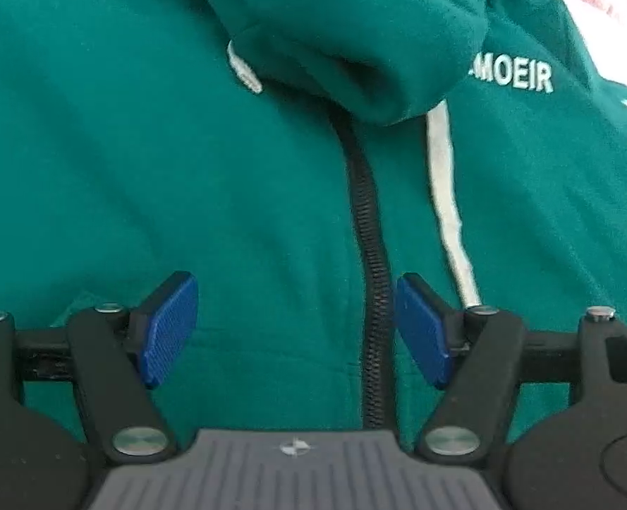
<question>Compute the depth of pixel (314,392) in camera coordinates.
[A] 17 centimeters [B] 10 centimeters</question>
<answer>A</answer>
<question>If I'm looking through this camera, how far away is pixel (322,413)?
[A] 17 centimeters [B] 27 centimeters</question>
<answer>A</answer>
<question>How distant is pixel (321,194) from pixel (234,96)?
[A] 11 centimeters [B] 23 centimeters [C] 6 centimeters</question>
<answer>C</answer>
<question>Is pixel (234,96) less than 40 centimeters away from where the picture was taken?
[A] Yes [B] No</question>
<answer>A</answer>
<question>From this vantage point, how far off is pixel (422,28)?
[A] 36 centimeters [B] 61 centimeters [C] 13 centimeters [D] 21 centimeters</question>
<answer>D</answer>
